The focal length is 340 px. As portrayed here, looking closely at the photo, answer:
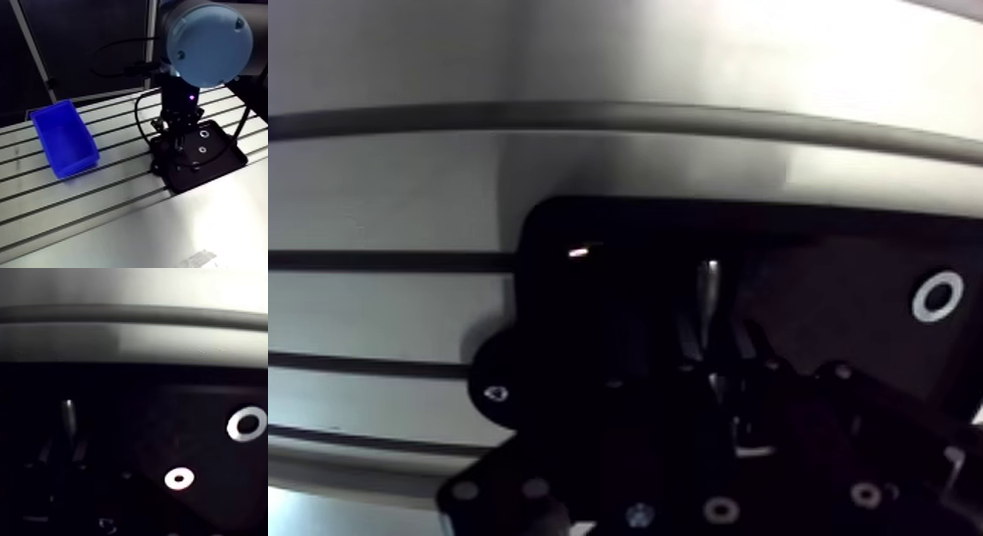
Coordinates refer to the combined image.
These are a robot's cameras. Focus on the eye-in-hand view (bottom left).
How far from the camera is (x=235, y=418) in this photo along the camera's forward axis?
0.177 m

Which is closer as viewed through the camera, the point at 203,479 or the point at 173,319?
the point at 173,319

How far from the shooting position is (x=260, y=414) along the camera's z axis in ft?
0.576

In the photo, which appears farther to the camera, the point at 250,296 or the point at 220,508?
the point at 220,508

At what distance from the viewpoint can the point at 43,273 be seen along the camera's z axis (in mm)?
141

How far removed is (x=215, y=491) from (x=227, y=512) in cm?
2.6

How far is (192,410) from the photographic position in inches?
6.94

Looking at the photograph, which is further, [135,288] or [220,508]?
[220,508]

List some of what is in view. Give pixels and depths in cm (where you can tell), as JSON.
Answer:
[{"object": "slim grey metal bolt", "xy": [70, 414], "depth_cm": 17.1}, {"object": "smaller shiny metal ring", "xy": [177, 479]}, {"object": "slotted aluminium counter", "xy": [193, 278], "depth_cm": 14.4}, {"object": "black round-cornered tray", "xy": [140, 405], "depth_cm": 17.4}, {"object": "larger shiny metal ring", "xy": [247, 423]}]

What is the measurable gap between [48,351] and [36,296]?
2.9 cm

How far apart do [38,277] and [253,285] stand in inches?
3.91

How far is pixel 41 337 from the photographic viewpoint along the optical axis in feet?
0.521

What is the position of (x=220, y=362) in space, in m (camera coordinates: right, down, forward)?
(0.044, -0.020, 0.168)

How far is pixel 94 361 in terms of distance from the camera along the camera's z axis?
0.546 ft

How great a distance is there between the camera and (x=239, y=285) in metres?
0.146

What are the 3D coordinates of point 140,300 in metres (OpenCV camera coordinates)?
(0.003, -0.046, 0.149)

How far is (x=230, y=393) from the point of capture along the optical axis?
156 millimetres

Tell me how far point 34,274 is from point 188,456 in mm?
129
